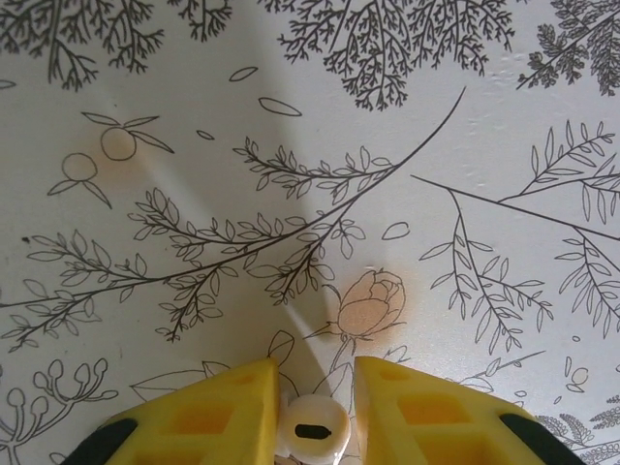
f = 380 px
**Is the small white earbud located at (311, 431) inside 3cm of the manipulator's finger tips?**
yes

